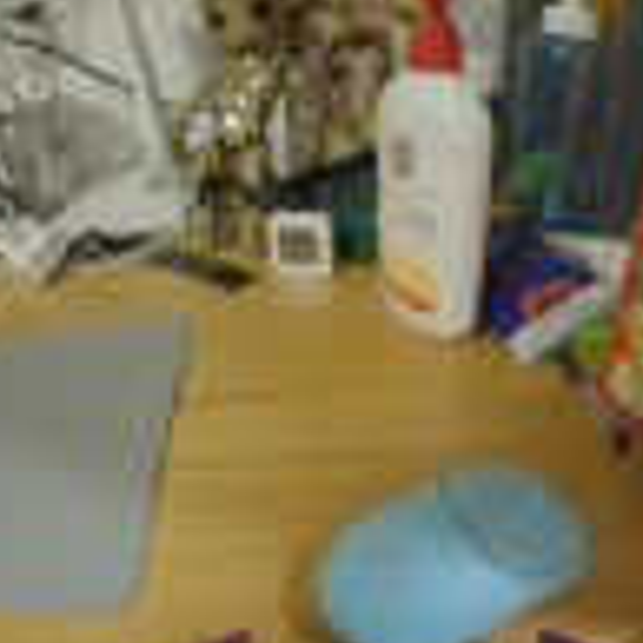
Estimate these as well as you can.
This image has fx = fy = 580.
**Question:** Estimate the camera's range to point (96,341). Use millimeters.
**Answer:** 367 millimeters

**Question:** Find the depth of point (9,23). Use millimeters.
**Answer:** 473 millimeters

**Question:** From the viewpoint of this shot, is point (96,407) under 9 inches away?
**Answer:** Nope

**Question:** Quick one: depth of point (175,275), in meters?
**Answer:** 0.426 meters

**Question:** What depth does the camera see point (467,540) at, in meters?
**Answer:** 0.187 meters

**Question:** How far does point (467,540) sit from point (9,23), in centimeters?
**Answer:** 62.1 centimeters

